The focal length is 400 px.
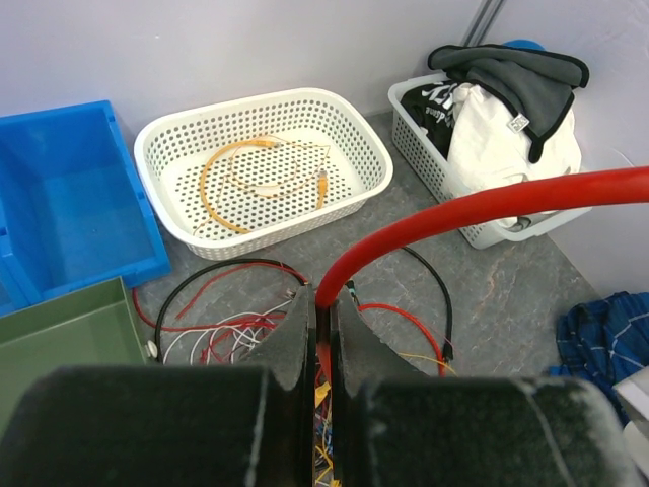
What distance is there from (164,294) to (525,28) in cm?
74.6

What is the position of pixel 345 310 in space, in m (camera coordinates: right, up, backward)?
(0.004, -0.019, -0.112)

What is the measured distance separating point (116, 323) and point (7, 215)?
16.9 cm

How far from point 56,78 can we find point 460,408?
0.61 metres

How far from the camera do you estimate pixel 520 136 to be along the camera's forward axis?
2.043 feet

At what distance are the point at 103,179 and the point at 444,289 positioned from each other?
21.62 inches

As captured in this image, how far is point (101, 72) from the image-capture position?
0.51m

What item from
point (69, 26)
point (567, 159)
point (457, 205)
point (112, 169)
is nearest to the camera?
point (457, 205)

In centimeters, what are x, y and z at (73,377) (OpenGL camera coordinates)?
(-2.2, -1.1, -3.4)

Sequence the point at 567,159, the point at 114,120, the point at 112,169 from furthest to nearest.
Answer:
1. the point at 567,159
2. the point at 112,169
3. the point at 114,120

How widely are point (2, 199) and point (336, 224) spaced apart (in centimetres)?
42.9

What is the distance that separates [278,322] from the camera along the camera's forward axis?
0.54 meters

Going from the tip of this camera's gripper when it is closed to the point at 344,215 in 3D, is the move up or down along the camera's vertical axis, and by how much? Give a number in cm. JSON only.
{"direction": "up", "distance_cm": 6.5}

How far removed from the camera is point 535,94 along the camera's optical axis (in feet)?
2.02

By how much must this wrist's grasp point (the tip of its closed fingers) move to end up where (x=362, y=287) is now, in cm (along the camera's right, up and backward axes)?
(5.0, -4.6, -45.0)

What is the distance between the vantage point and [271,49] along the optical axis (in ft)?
1.96

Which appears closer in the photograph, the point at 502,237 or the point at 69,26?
the point at 69,26

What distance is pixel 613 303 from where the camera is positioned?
1.936ft

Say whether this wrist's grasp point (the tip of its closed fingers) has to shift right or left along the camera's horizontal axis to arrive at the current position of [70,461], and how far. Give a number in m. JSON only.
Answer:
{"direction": "left", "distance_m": 0.018}

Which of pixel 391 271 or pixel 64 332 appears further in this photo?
pixel 391 271

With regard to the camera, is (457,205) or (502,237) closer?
(457,205)

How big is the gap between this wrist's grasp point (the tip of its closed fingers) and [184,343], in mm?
413

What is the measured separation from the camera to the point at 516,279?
66.7 cm

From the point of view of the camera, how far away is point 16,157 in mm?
522

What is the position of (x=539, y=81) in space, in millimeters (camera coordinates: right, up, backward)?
(332, 258, -623)

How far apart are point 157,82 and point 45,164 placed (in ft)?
0.65

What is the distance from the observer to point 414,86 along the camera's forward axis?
2.334ft
